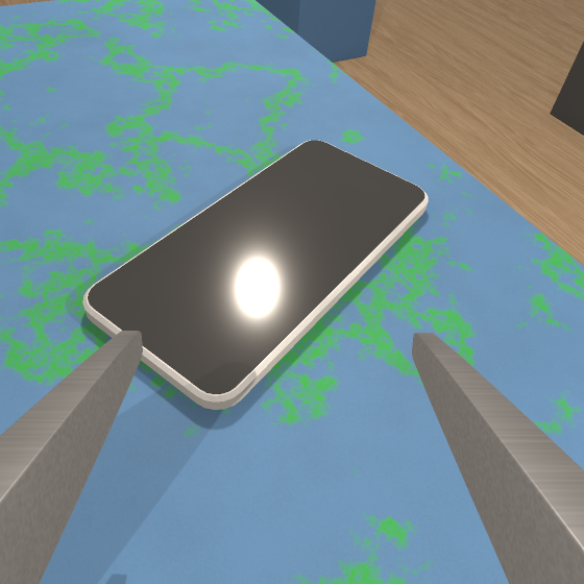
the surface at (334, 19) observed depth: 81.9 in.
the phone at (256, 270) depth estimate: 8.5 in.
depth at the surface at (89, 102): 12.1 in.
the surface at (369, 404) depth estimate: 7.4 in.
lens-to-surface at (402, 121) distance: 12.5 in.
front-most of the surface at (258, 71), the surface at (558, 69): The surface at (258, 71).
